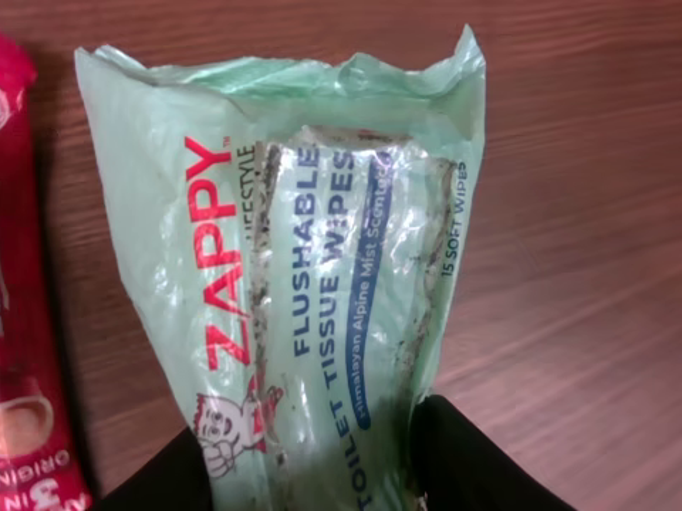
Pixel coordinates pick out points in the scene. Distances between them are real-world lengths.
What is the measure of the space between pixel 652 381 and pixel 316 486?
0.260 m

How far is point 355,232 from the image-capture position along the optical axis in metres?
0.072

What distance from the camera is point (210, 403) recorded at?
6.9 centimetres

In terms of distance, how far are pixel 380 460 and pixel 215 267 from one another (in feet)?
0.148

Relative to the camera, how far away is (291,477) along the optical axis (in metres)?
0.075

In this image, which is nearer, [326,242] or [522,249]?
[326,242]

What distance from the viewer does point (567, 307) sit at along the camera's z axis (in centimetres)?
22.7

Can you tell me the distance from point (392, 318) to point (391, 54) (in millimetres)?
129

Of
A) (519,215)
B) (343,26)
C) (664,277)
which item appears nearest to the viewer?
(343,26)

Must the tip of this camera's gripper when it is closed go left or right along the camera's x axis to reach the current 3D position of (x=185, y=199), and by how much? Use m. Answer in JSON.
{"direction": "left", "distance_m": 0.021}

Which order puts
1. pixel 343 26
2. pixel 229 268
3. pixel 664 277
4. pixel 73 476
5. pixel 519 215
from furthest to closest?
pixel 664 277, pixel 519 215, pixel 343 26, pixel 73 476, pixel 229 268

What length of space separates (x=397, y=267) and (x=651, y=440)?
0.273 metres

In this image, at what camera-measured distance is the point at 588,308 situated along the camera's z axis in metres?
0.234

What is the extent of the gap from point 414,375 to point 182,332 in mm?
42

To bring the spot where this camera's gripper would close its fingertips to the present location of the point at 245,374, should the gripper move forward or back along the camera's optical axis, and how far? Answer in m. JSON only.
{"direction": "back", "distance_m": 0.025}

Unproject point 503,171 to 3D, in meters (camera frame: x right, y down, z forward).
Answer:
(0.071, -0.037, 0.202)

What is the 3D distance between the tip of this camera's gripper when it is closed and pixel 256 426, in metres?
0.027

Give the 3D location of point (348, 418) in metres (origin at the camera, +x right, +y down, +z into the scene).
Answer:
(0.001, 0.028, 0.078)

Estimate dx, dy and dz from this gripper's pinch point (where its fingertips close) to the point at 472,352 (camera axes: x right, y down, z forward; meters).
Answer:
(0.060, 0.009, 0.109)

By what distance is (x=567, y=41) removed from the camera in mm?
210

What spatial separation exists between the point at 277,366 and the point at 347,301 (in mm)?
15

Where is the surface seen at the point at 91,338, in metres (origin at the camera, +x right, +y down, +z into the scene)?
(-0.077, 0.026, 0.141)

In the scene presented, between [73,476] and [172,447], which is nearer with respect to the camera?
[172,447]

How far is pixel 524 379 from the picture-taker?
21.9 cm

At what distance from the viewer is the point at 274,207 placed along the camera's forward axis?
6.7 centimetres

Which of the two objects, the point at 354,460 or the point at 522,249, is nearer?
the point at 354,460

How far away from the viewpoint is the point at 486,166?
7.78 inches
